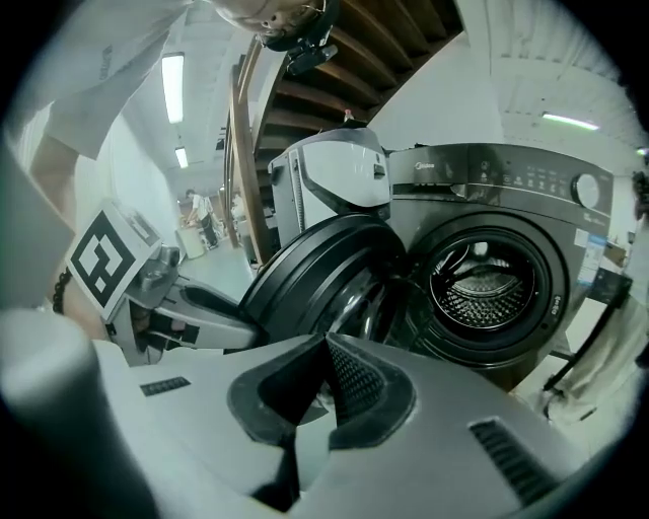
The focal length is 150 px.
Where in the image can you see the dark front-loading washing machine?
(507,202)

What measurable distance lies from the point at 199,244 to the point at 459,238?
3.71 m

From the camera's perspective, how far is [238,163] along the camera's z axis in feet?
3.73

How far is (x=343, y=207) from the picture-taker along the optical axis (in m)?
0.67

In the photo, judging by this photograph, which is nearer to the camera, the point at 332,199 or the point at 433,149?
the point at 433,149

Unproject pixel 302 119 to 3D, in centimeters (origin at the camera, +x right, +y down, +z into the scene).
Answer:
(-22.5, -129.6, 113.4)

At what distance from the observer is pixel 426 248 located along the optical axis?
375 mm

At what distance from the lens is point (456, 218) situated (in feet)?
0.95

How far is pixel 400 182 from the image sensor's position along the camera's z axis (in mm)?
371

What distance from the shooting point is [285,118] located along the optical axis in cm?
103.1

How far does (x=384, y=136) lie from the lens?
138.0cm

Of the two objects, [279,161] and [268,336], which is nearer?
[268,336]

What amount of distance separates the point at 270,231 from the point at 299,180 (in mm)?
1076

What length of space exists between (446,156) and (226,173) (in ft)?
8.38

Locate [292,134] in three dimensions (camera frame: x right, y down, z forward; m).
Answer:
(-0.342, -1.237, 1.272)

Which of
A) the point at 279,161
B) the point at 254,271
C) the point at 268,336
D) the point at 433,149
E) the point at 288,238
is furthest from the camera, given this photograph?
the point at 254,271

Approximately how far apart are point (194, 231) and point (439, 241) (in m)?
3.65

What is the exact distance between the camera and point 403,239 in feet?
1.38
